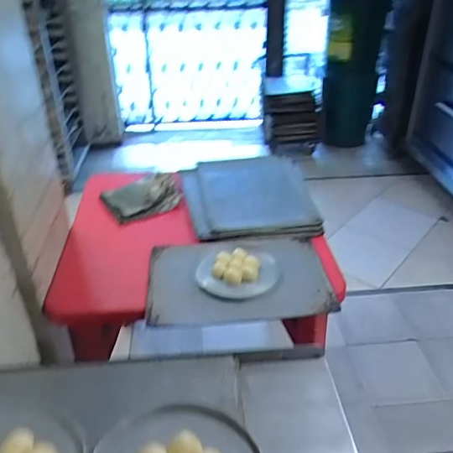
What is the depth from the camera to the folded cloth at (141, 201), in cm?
155.1
